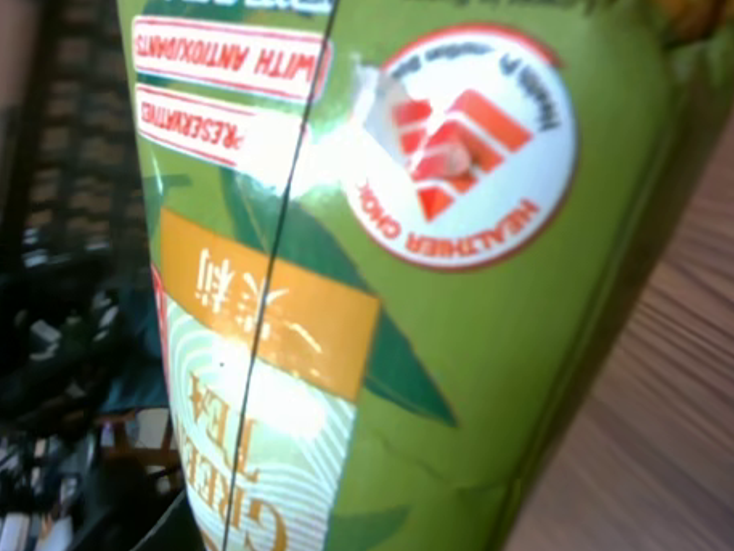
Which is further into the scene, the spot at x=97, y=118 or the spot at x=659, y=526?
spot at x=97, y=118
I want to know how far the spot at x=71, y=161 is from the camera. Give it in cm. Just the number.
41.1
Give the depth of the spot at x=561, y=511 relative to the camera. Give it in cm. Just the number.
25.7
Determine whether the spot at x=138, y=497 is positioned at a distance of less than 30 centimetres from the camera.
No.
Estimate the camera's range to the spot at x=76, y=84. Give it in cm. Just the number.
39.5
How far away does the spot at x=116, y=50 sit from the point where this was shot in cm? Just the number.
40.3
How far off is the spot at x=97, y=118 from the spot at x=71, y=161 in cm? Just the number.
4.2
